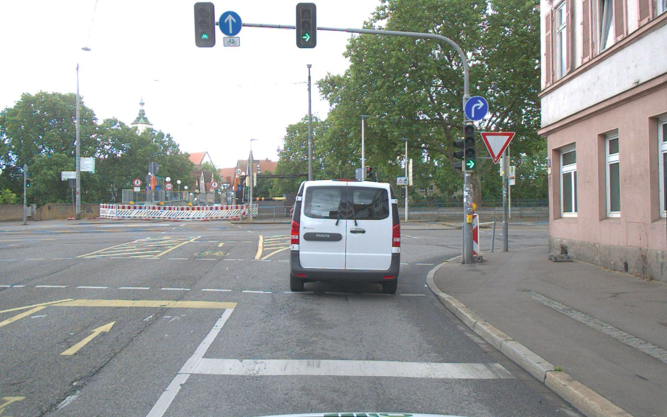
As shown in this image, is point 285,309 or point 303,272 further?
point 303,272

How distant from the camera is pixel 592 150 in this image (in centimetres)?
1308

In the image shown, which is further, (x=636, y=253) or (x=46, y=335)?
(x=636, y=253)

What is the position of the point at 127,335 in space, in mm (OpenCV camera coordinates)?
(-2391, 1408, 6337)

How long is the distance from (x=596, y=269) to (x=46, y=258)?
1336 centimetres

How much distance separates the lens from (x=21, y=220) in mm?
41172

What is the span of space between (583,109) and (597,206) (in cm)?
225

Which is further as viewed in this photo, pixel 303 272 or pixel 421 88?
pixel 421 88

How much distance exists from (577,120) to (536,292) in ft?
19.5

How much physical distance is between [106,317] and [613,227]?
10.2m

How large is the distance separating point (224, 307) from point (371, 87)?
3387 centimetres

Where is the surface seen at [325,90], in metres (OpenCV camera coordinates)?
(-1.00, -8.03, 41.28)

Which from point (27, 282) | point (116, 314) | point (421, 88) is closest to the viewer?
point (116, 314)

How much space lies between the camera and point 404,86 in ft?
126

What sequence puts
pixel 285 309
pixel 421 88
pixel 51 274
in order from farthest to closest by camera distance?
pixel 421 88, pixel 51 274, pixel 285 309

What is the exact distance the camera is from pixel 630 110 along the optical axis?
11.3 meters

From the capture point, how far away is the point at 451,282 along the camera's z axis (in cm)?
1078

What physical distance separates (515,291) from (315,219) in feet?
11.9

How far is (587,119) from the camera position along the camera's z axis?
13276mm

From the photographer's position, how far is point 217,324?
6.95 metres

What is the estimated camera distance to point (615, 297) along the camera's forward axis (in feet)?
28.7

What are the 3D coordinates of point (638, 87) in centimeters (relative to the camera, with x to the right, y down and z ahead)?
(572, -214, 1072)

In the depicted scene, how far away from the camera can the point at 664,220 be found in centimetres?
1027
